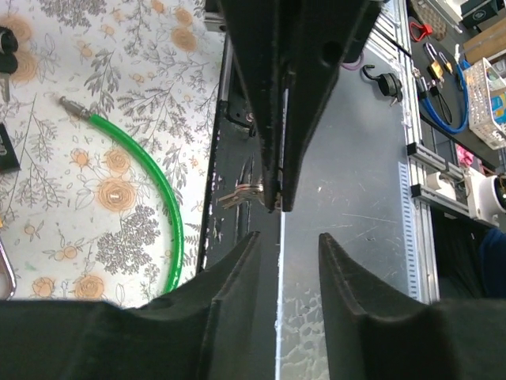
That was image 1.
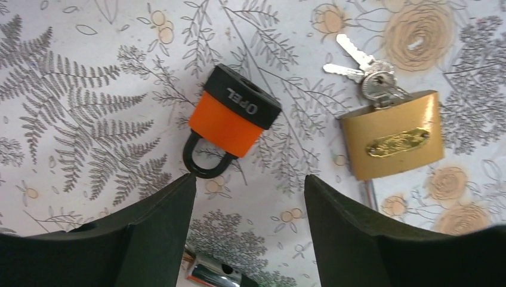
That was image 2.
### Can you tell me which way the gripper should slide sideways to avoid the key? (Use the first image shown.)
right

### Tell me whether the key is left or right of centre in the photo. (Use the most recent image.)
right

